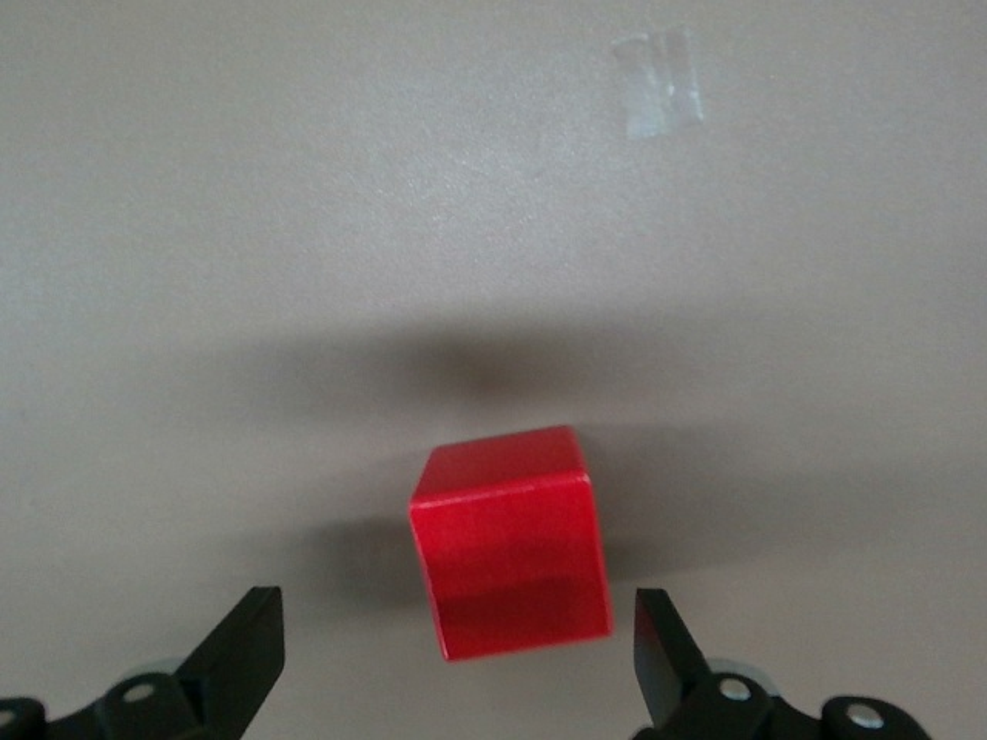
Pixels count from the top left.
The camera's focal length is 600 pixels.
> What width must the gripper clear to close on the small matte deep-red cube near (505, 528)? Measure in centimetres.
The small matte deep-red cube near (505, 528) is approximately 4.8 cm in width.
